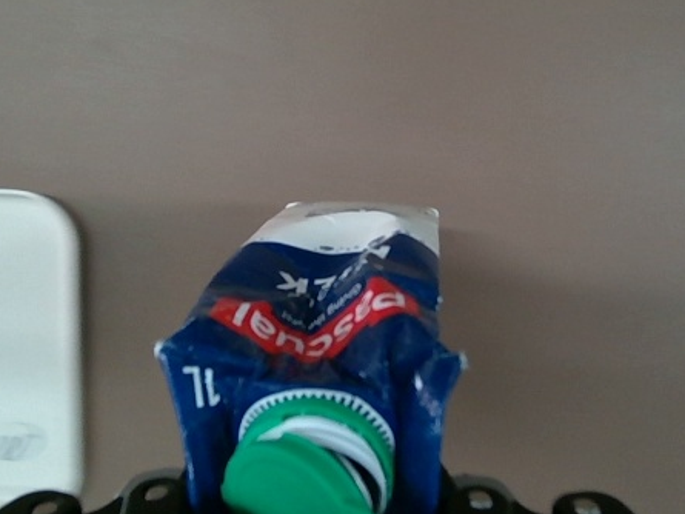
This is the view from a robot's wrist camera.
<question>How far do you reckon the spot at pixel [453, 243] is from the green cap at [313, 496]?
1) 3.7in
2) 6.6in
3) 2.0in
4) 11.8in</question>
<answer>4</answer>
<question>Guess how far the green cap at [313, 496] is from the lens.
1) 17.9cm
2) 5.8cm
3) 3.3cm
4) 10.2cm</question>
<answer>4</answer>
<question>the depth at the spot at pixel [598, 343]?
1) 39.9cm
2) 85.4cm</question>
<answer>1</answer>
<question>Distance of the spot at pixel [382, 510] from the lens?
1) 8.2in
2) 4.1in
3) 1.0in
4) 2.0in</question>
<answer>2</answer>
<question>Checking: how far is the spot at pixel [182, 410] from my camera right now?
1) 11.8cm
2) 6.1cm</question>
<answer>1</answer>
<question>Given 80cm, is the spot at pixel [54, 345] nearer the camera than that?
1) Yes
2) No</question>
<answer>1</answer>
